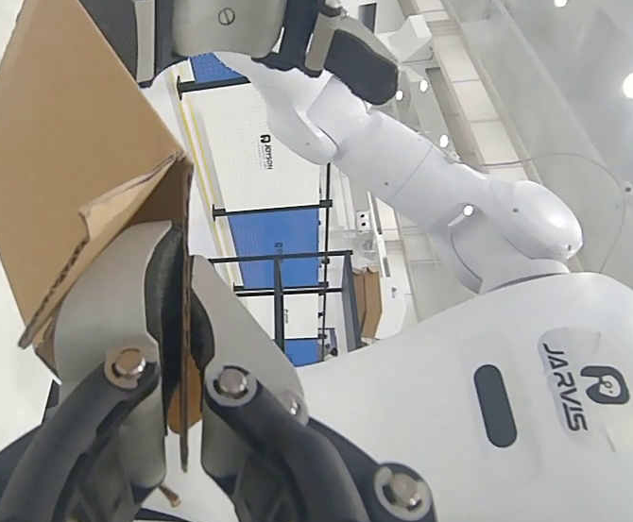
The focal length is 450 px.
In this picture, how far from the camera is point <316, 232>? (Unit: inches) Roughly is fine. Answer: Approx. 160 inches.
What's the depth to point <557, 316>? (Unit: inches) Roughly is fine. Answer: Approx. 18 inches.
Which is farther away in this picture, point <76, 426> or point <35, 402>? Answer: Point <35, 402>.
Which would the camera see as farther away: point <132, 338> or point <196, 515>? Answer: Point <196, 515>.
Please give distance of point <35, 402> from point <196, 515>. (Unit: inches) Roughly is fine. Answer: Approx. 9 inches.
Give me the range from the camera to point <627, 92>. (Unit: inches) Roughly is fine. Answer: Approx. 177 inches.
Give an estimate of the distance between point <627, 92> and point <557, 316>. (Unit: inches) Roughly is fine. Answer: Approx. 194 inches.
